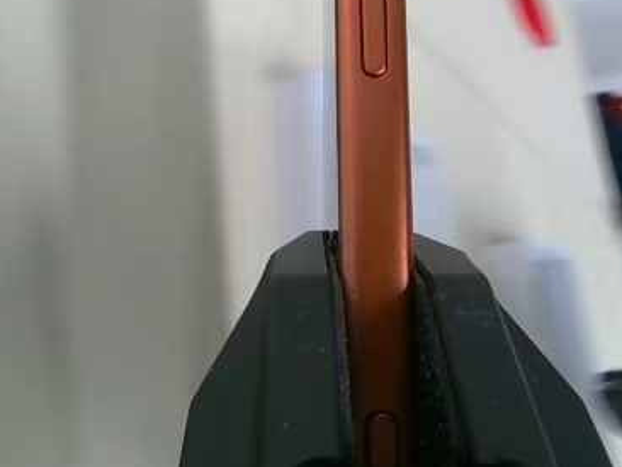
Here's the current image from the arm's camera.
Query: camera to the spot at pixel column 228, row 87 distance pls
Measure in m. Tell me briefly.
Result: 0.222 meters or so.
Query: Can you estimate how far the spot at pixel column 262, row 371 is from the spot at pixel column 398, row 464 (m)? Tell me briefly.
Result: It's about 0.020 meters.
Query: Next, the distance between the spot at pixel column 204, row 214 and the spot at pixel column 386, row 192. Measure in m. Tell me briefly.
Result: That's roughly 0.126 meters.
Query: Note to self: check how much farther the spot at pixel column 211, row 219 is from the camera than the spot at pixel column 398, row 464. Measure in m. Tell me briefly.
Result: Around 0.126 meters, I think.
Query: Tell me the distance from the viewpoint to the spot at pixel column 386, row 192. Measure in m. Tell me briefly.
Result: Approximately 0.079 meters.
